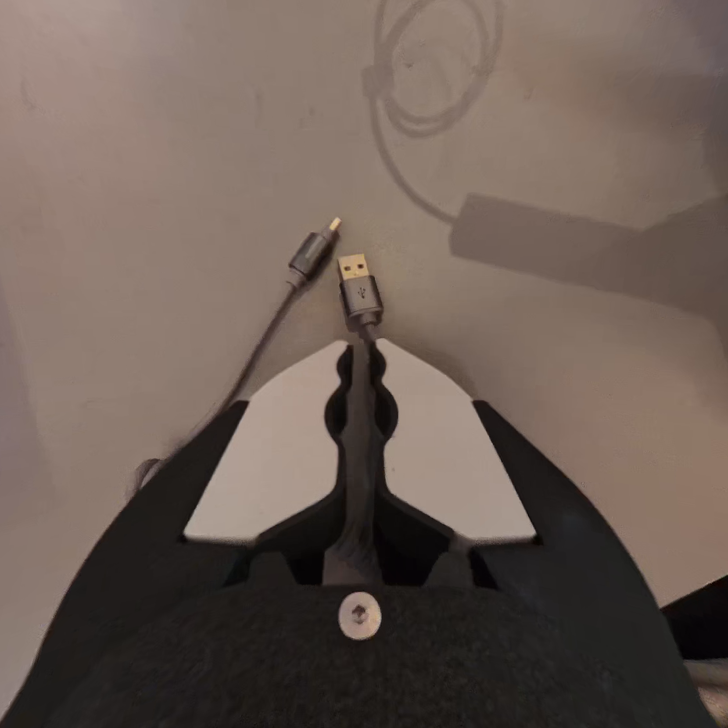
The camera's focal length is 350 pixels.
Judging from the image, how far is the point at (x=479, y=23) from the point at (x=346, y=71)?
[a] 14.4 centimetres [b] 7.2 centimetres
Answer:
b
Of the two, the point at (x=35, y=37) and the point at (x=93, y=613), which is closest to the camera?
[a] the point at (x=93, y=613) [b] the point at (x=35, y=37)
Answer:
a
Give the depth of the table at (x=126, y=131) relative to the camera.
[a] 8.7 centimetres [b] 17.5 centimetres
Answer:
b
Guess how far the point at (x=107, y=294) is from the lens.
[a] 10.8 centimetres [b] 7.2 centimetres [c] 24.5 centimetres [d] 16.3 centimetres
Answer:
d
